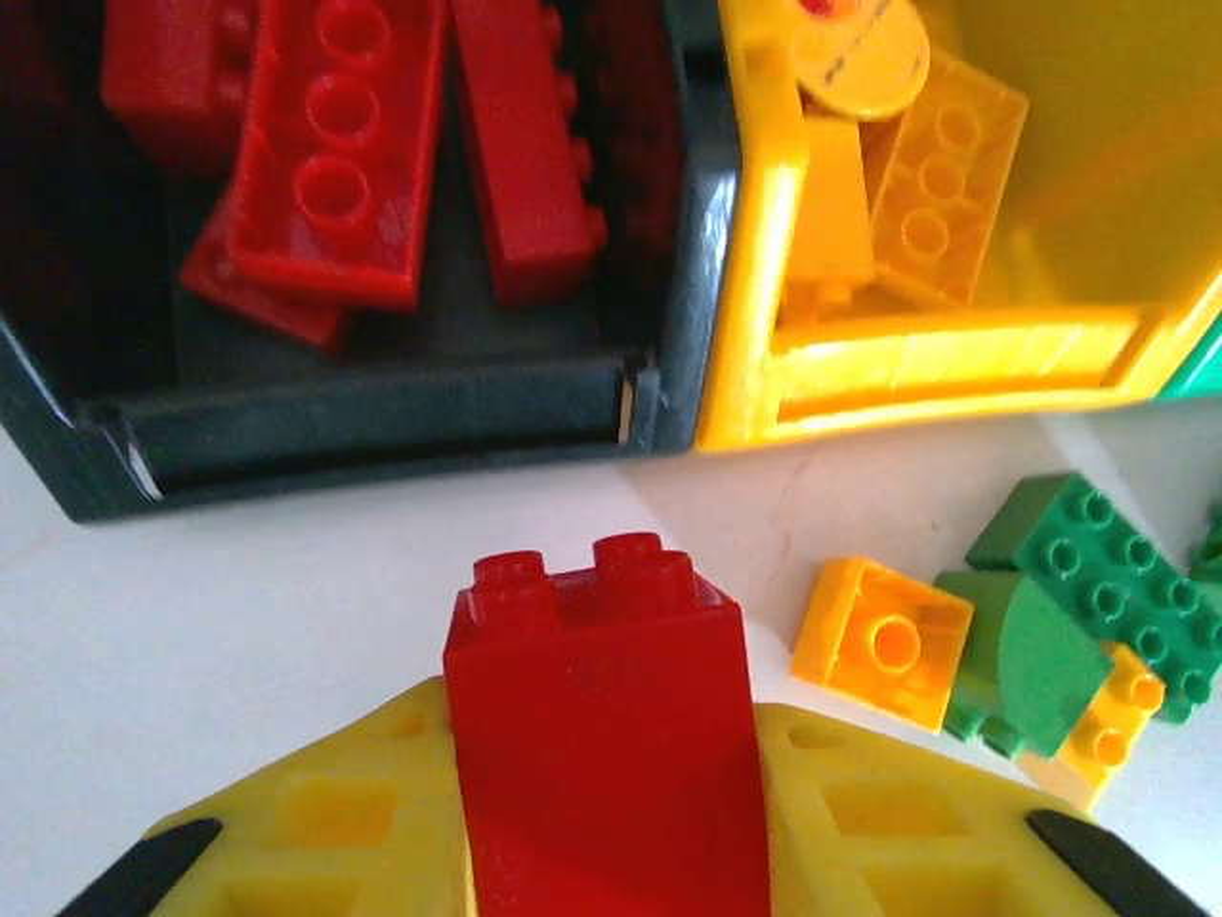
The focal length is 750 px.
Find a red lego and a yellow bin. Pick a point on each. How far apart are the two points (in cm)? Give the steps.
Red lego: at (600, 692), depth ≈ 7.7 cm
Yellow bin: at (1096, 285), depth ≈ 18.7 cm
Difference in the image plane ≈ 14.0 cm
Depth difference = 18.7 − 7.7 = 11.0 cm
Total distance = √(difference in the image plane² + depth difference²) = √(14.0² + 11.0²) = 17.8 cm
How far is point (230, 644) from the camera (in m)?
0.166
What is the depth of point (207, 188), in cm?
17.3
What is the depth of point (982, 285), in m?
0.208
